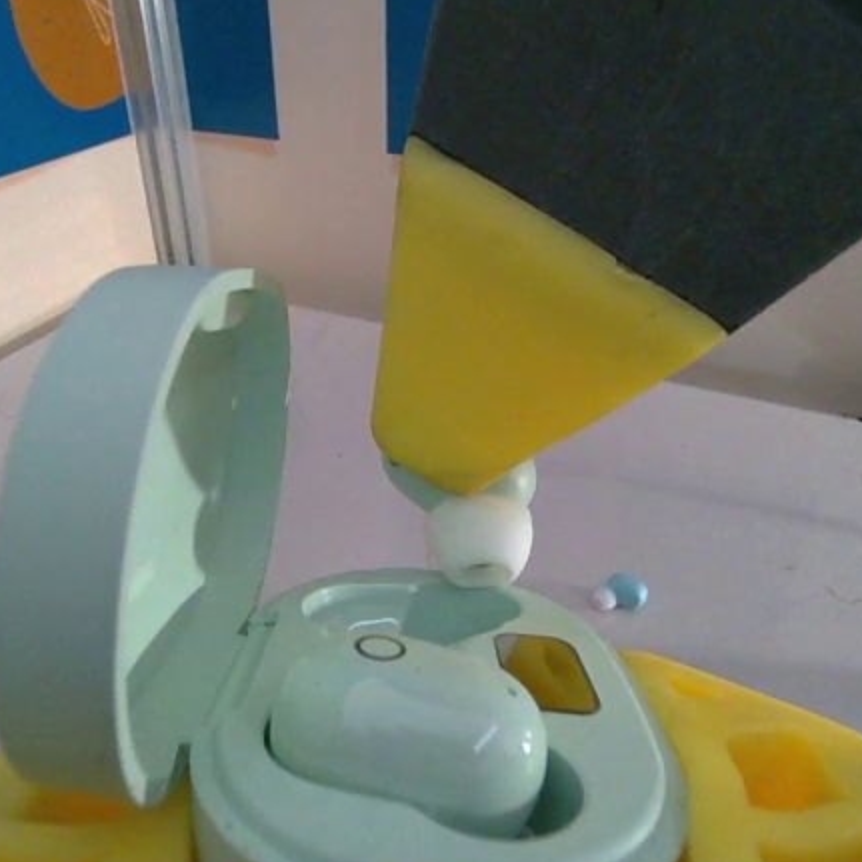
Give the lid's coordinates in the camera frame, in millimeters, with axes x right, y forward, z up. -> (-20, 49, -17)
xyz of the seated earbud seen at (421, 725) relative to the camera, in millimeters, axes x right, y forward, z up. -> (0, 58, -24)
